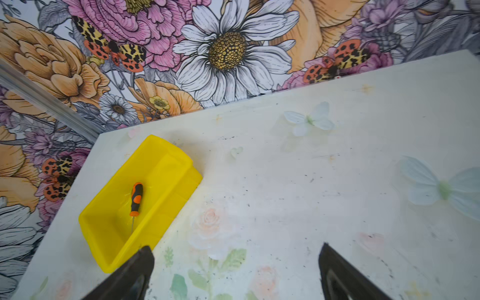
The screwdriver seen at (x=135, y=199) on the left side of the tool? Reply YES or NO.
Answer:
YES
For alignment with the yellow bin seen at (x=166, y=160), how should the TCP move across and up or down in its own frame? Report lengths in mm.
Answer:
192 mm left; 136 mm down
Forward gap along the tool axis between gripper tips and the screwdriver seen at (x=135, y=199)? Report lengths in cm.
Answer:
27.1 cm
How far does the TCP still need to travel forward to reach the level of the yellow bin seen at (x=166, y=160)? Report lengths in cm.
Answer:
36.5 cm
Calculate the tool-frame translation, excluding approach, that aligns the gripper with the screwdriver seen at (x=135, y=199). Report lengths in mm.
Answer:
244 mm left; 186 mm down
